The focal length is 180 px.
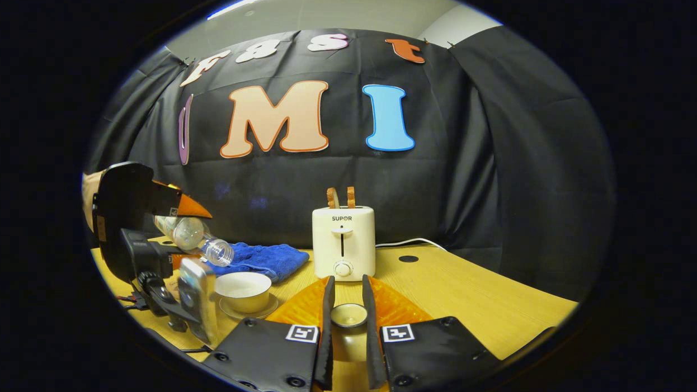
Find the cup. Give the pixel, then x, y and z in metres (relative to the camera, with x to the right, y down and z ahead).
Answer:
(243, 291), at (-0.147, 0.149, 0.185)

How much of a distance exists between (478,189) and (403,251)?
1.279 feet

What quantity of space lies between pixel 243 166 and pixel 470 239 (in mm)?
897

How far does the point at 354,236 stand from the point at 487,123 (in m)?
0.77

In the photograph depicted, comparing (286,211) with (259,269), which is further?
(286,211)

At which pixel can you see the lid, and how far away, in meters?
(348, 315), 0.088 meters

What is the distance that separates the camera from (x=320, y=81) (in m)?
0.55

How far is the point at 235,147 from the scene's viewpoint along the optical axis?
503mm

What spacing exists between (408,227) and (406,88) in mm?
623

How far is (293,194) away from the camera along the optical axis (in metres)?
0.56

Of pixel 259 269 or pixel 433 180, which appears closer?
pixel 259 269

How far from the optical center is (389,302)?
86mm

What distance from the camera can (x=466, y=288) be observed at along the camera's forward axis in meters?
0.24

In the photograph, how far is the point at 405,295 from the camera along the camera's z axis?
10.44 inches

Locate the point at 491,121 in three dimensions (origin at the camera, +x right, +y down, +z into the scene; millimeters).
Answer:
(620, -376, 524)

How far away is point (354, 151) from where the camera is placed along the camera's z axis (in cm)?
56.6

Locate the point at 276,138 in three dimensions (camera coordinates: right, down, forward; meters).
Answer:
(-0.240, -0.215, 0.531)

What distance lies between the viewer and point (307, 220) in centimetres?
57.4

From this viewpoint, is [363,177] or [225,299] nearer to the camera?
[225,299]
